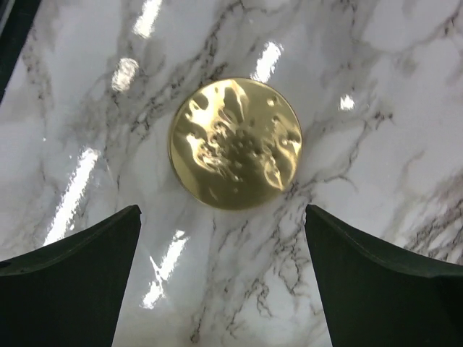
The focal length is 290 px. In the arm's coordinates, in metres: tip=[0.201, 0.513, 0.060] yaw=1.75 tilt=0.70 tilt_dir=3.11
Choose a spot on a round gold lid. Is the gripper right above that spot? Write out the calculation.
Round gold lid: pixel (235, 137)
Going straight down, the gripper lands at: (215, 196)
Offset right in the picture: about 0.013 m
Offset up in the picture: about 0.037 m
Picture right, in the arm's axes = (cos(yaw), sin(yaw)) = (cos(1.75), sin(1.75)) = (-0.178, 0.984)
Picture up, in the arm's axes = (-sin(yaw), cos(yaw)) = (-0.984, -0.178)
Move = offset right * picture right + offset up * picture up = 0.013 * (-0.178, 0.984) + 0.037 * (-0.984, -0.178) = (-0.039, 0.006) m
New position = tip + move = (0.201, 0.513) + (-0.039, 0.006) = (0.162, 0.519) m
Length of the move = sqrt((-0.039)^2 + 0.006^2) = 0.039 m
Lined up (within 0.02 m)? 0.039 >= 0.02, so no
